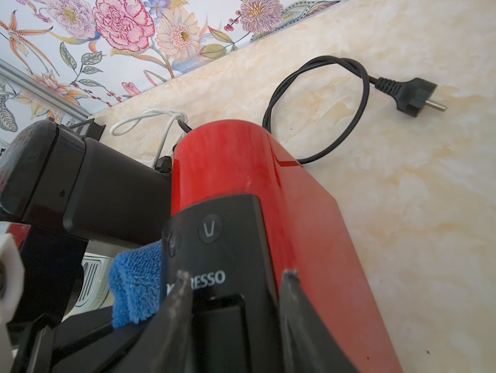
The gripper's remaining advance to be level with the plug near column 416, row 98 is 18.6 cm.
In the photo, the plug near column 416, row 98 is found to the right of the gripper.
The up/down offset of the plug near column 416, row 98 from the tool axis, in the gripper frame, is 2.7 cm up.
